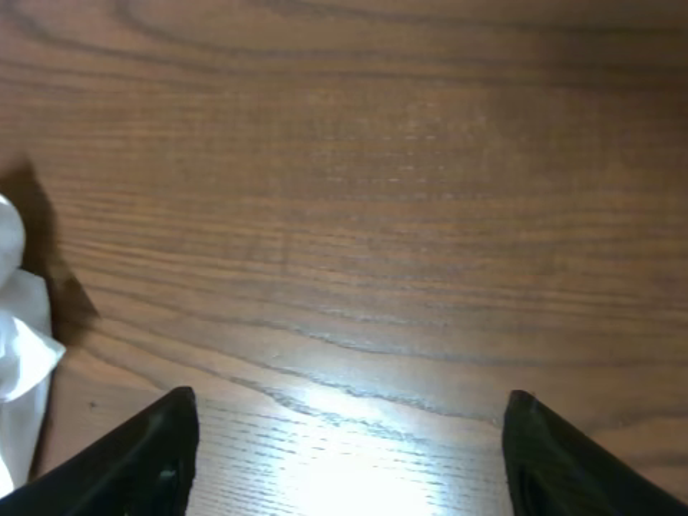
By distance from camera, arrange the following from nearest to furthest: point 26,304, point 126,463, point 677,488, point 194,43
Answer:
point 126,463
point 677,488
point 194,43
point 26,304

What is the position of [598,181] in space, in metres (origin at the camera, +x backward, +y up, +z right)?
(-0.224, 0.037, 0.124)

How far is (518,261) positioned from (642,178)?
0.228 ft

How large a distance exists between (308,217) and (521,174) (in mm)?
116

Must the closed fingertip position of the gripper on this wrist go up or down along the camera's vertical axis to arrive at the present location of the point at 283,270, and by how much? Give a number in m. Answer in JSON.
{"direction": "up", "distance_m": 0.027}

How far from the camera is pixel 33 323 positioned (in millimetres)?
304

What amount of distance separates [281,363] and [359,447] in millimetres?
65

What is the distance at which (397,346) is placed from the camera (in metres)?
0.26

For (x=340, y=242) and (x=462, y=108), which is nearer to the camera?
(x=462, y=108)

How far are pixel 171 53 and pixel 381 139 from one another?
0.14 meters

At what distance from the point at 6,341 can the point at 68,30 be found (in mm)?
204

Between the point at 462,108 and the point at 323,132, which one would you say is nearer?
the point at 462,108

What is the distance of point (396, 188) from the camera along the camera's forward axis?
0.822 feet

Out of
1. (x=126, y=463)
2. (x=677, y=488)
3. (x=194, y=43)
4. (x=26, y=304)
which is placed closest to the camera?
(x=126, y=463)

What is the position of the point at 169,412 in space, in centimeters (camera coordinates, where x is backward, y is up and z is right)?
(-8.1, -2.7, -3.0)

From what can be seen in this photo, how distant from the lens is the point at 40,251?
1.046 ft

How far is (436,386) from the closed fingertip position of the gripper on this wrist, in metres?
0.17

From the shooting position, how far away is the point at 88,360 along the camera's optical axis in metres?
0.31

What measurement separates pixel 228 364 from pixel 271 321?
0.131ft

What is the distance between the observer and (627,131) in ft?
0.72

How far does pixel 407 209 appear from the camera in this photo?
25.0 centimetres

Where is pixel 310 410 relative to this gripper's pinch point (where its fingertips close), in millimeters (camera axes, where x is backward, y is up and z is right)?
(-176, -54, -21)

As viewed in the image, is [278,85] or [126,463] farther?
[278,85]

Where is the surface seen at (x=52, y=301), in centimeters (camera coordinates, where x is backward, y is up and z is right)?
(-31.8, -3.0, -19.9)

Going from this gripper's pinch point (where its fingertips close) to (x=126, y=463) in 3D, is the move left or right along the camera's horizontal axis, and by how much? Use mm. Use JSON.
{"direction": "left", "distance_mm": 32}

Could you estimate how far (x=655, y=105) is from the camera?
0.707 ft

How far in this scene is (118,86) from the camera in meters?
0.29
